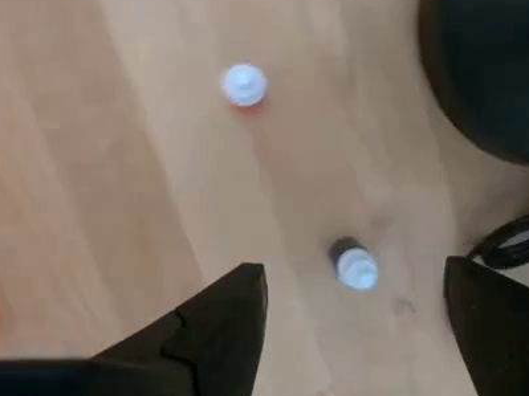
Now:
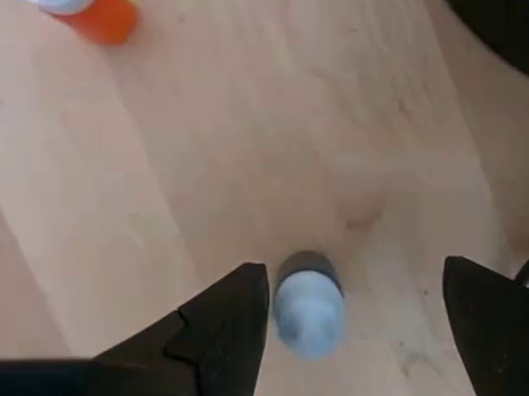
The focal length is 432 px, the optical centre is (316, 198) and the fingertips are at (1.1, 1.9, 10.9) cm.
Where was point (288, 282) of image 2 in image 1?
[346, 253]
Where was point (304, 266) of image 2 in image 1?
[352, 245]
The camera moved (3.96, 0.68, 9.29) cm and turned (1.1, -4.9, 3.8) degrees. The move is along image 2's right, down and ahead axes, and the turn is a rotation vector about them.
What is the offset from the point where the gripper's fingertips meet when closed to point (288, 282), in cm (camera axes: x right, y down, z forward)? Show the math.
In image 1: (346, 253)
Lens distortion: small
Corrected for the turn = (346, 253) rotated by (-1.1, 4.9, -3.8) degrees = (387, 259)
Disparity in x = 387 - 288 = 99 px
Pixels from centre = 387 - 316 = 71 px
Depth = (focal length * move right - pixels from centre * move ahead) / disparity = (432 * 3.96 - 71 * 9.29) / 99 = (1710.72 - 659.59) / 99 = 1051.13 / 99 = 10.6 cm
Right of the camera = (x - centre x) * depth / focal length = (288 - 316) * 10.6 / 432 = -0.7 cm
Down from the camera = (y - centre y) * depth / focal length = (282 - 198) * 10.6 / 432 = 2.1 cm
Offset = (right, down, depth) - fingertips = (-0.7, 2.1, 10.6) - (1.1, 1.9, 10.9) = (-1.8, 0.2, -0.3) cm
If I closed now, would that point be between the fingertips? yes
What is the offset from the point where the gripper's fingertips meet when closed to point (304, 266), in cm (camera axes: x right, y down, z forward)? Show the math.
In image 1: (352, 245)
Lens distortion: small
Corrected for the turn = (352, 245) rotated by (-1.1, 4.9, -3.8) degrees = (393, 250)
Disparity in x = 393 - 304 = 89 px
Pixels from centre = 393 - 316 = 77 px
Depth = (focal length * move right - pixels from centre * move ahead) / disparity = (432 * 3.96 - 77 * 9.29) / 89 = (1710.72 - 715.33) / 89 = 995.39 / 89 = 11.2 cm
Right of the camera = (x - centre x) * depth / focal length = (304 - 316) * 11.2 / 432 = -0.3 cm
Down from the camera = (y - centre y) * depth / focal length = (266 - 198) * 11.2 / 432 = 1.8 cm
Offset = (right, down, depth) - fingertips = (-0.3, 1.8, 11.2) - (1.1, 1.9, 10.9) = (-1.4, -0.1, 0.3) cm
If I closed now, would that point be between the fingertips? yes
